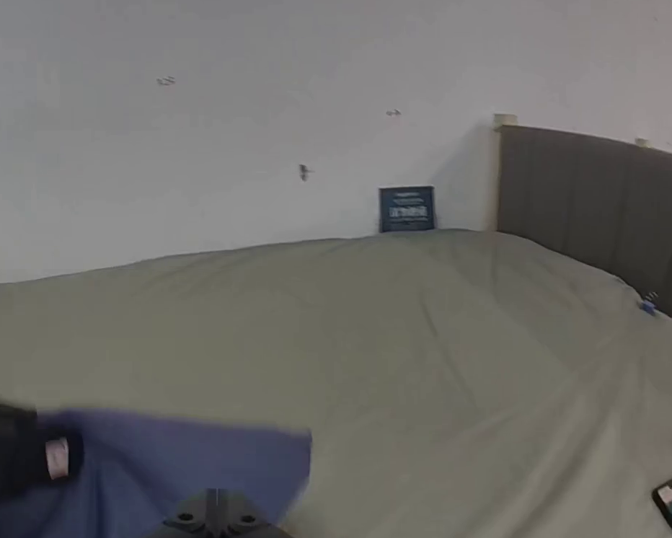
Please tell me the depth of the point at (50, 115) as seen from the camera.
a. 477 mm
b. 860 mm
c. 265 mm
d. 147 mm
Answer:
b
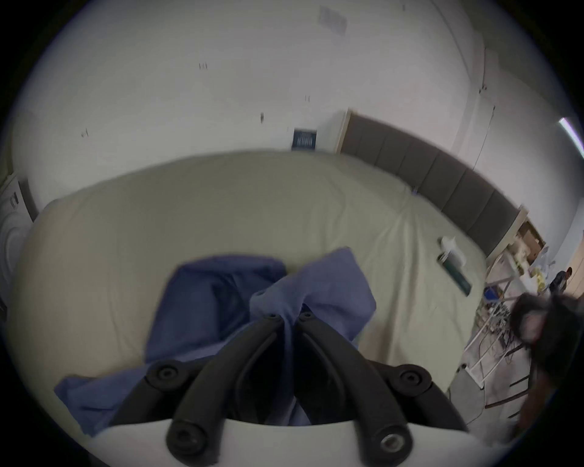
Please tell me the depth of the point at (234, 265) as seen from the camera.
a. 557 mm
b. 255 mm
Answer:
b
